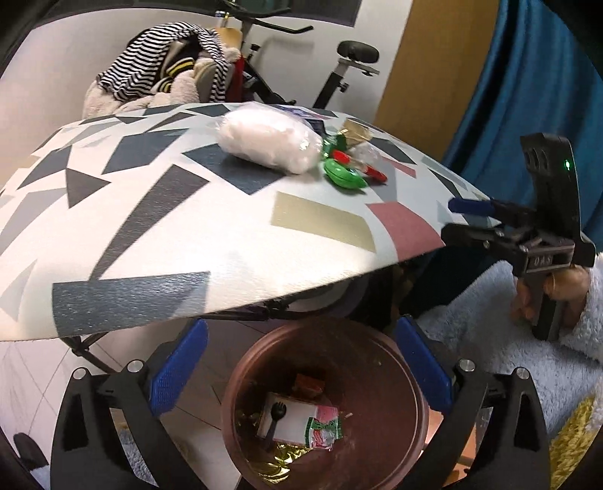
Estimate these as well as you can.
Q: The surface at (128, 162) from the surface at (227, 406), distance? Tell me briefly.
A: Estimated: 292 mm.
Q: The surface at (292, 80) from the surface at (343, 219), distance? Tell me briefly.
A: Estimated: 1376 mm.
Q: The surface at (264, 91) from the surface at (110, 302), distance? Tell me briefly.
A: Estimated: 1248 mm.
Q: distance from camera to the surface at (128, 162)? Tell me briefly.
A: 202 mm or so.
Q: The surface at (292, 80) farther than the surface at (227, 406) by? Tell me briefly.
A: My estimate is 938 mm.
